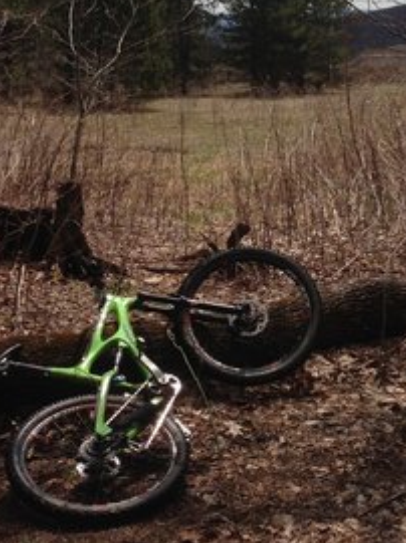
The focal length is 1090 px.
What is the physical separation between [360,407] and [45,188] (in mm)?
3889

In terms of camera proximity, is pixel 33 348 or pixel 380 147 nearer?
pixel 33 348

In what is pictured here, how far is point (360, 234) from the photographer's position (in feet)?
25.2

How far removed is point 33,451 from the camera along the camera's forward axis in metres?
4.36

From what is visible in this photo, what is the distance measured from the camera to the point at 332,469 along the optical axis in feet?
14.3

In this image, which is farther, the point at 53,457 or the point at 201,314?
the point at 201,314

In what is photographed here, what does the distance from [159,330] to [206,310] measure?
0.24m

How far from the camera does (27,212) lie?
7.42 metres

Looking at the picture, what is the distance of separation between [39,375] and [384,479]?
1.48m

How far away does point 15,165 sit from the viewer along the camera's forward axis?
26.6 ft

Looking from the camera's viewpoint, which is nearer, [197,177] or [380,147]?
[380,147]

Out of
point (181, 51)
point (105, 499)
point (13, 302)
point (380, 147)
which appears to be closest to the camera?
point (105, 499)

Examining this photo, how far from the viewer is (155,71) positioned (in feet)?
103

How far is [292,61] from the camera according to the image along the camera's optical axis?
142 ft

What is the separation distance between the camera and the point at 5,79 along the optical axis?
32.6 feet

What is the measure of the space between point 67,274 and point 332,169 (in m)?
2.52

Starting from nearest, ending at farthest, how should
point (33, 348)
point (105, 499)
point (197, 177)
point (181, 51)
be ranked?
point (105, 499) < point (33, 348) < point (197, 177) < point (181, 51)

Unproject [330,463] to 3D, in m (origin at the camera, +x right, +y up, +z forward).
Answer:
(0.51, -0.76, 4.40)

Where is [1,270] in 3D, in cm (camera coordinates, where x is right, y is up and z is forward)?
(-133, 1, 728)

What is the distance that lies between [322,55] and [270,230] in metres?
33.5

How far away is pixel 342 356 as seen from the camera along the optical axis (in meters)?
5.51

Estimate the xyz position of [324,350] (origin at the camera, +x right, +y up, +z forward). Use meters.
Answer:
(0.62, -0.40, 5.56)

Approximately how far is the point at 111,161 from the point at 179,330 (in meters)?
4.09
